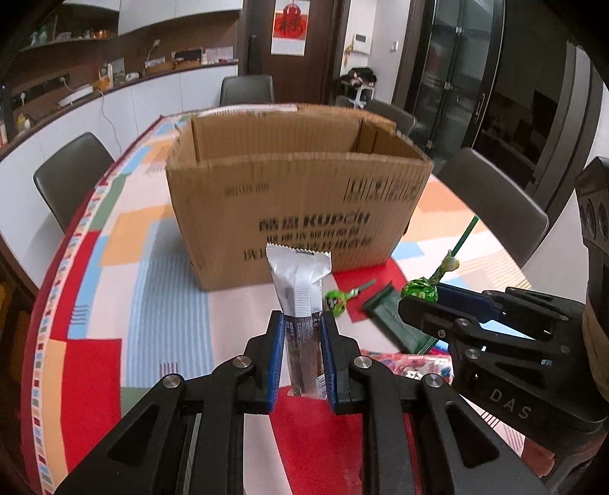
I'd like the distance from the camera to the long silver-and-brown foil-wrapped snack bar @ <300, 300>.
(A) 53 mm (B) 25 mm (C) 116 mm (D) 251 mm
(C) 116 mm
Estimate, in the real 3D scene, the distance from the patterned table @ <152, 304> to the long silver-and-brown foil-wrapped snack bar @ <300, 300>.
(A) 202 mm (B) 115 mm
(A) 202 mm
What's the camera depth reading for the spot at pixel <380, 396>?
(A) 43 mm (B) 61 mm
(B) 61 mm
In this picture, how far from the camera is the patterned table @ <152, 304>?
(A) 222 mm (B) 394 mm
(A) 222 mm
camera to the open brown cardboard box @ <297, 198> distance pls
(A) 117 mm (B) 178 mm (C) 77 mm (D) 270 mm
(B) 178 mm
How much more remote from the camera is the spot at pixel <234, 96> than the spot at pixel <112, 179>?
(A) 898 mm (B) 1751 mm (C) 460 mm (D) 3415 mm
(A) 898 mm
Estimate the depth separation of the spot at pixel <329, 59> relative to the spot at pixel <356, 208>.
(A) 6963 mm (B) 1518 mm (C) 709 mm (D) 3251 mm
(B) 1518 mm
